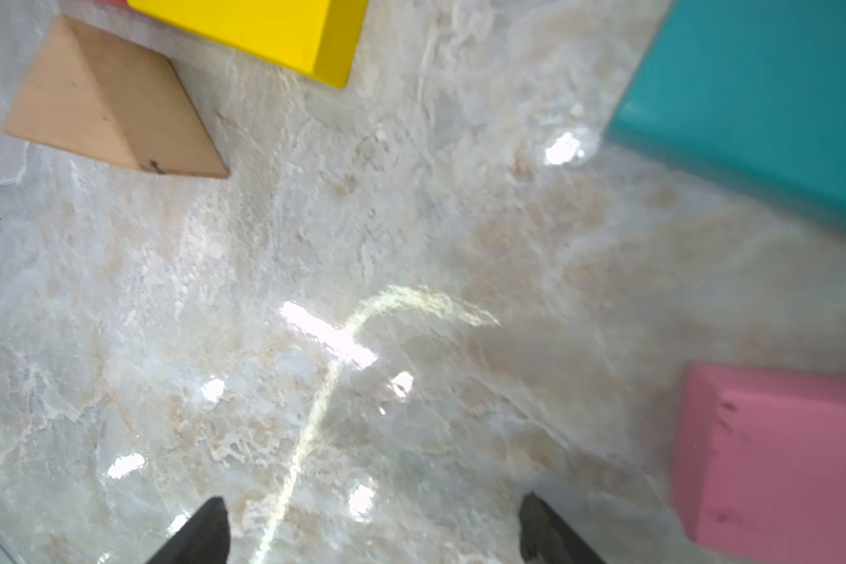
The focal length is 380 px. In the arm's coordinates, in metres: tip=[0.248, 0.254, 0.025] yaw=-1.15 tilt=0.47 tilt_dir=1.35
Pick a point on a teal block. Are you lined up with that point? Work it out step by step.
Teal block: pixel (791, 89)
Going straight down, the gripper lands at: (405, 477)
Offset right in the image ~ 0.063 m
Offset up in the image ~ 0.086 m
Image right, in the arm's axes = (cos(yaw), sin(yaw)) = (cos(-1.15), sin(-1.15)) = (0.408, -0.913)
Image up, in the arm's axes = (-sin(yaw), cos(yaw)) = (0.913, 0.408)
Move = offset right * image right + offset up * image up = 0.063 * (0.408, -0.913) + 0.086 * (0.913, 0.408) = (0.104, -0.022) m
Goal = tip + move = (0.248, 0.254) + (0.104, -0.022) = (0.352, 0.232) m
Length of the move = sqrt(0.104**2 + (-0.022)**2) = 0.106 m
Lined up (within 0.02 m)? 0.106 >= 0.02, so no
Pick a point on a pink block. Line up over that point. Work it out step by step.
Pink block: pixel (814, 468)
Going straight down, the gripper lands at: (405, 477)
Offset right in the image ~ 0.075 m
Offset up in the image ~ 0.031 m
Image right, in the arm's axes = (cos(yaw), sin(yaw)) = (cos(-1.15), sin(-1.15)) = (0.408, -0.913)
Image up, in the arm's axes = (-sin(yaw), cos(yaw)) = (0.913, 0.408)
Move = offset right * image right + offset up * image up = 0.075 * (0.408, -0.913) + 0.031 * (0.913, 0.408) = (0.059, -0.056) m
Goal = tip + move = (0.248, 0.254) + (0.059, -0.056) = (0.307, 0.198) m
Length of the move = sqrt(0.059**2 + (-0.056)**2) = 0.081 m
Lined up before the move (within 0.02 m)? 0.081 >= 0.02, so no
